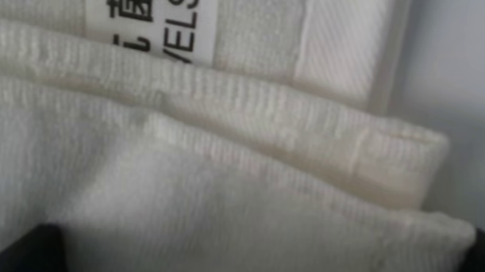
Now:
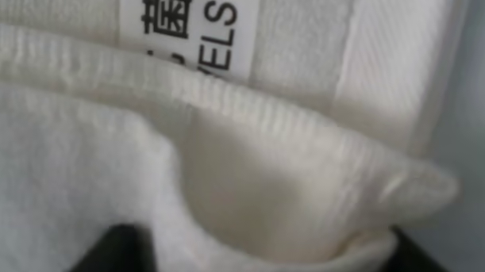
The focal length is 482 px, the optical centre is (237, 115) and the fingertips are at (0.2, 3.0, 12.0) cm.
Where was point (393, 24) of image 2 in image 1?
[346, 5]
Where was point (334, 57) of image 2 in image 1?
[292, 37]
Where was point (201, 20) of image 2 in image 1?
[164, 3]
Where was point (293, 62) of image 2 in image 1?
[254, 42]
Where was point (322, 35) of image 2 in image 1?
[280, 16]
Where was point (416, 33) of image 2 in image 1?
[367, 13]
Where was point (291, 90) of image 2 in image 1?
[254, 69]
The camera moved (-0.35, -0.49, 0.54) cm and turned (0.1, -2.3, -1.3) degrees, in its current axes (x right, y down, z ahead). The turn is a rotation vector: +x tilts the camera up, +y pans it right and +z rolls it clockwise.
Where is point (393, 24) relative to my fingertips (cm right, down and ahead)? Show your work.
In image 1: (346, 5)
Lens distortion: small
Corrected for the turn = (346, 5) rotated by (-0.1, 2.3, 1.3) degrees = (369, 8)
Parallax in x = 369 - 393 = -24 px
Pixels from centre = 369 - 237 = 132 px
Depth = (focal length × move right - pixels from centre × move ahead) / parallax = (482 × (-0.35) - 132 × 0.54) / (-24) = (-168.7 - 71.28) / (-24) = -239.98 / (-24) = 10.0 cm
Right of the camera = (x - centre x) × depth / focal length = (393 - 237) × 10.0 / 482 = 3.2 cm
Down from the camera = (y - centre y) × depth / focal length = (24 - 115) × 10.0 / 482 = -1.9 cm
From the fingertips = (right, down, depth) - fingertips = (3.2, -1.9, 10.0) - (0.2, 3.0, 12.0) = (3.0, -4.9, -2.0) cm
Between the fingers? no
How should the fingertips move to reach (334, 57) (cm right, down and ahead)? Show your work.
In image 1: (292, 37)
Lens distortion: small
Corrected for the turn = (292, 37) rotated by (-0.1, 2.3, 1.3) degrees = (313, 39)
Parallax in x = 313 - 334 = -21 px
Pixels from centre = 313 - 237 = 76 px
Depth = (focal length × move right - pixels from centre × move ahead) / parallax = (482 × (-0.35) - 76 × 0.54) / (-21) = (-168.7 - 41.04) / (-21) = -209.74 / (-21) = 10.0 cm
Right of the camera = (x - centre x) × depth / focal length = (334 - 237) × 10.0 / 482 = 2.0 cm
Down from the camera = (y - centre y) × depth / focal length = (57 - 115) × 10.0 / 482 = -1.2 cm
From the fingertips = (right, down, depth) - fingertips = (2.0, -1.2, 10.0) - (0.2, 3.0, 12.0) = (1.8, -4.2, -2.0) cm
Between the fingers? no
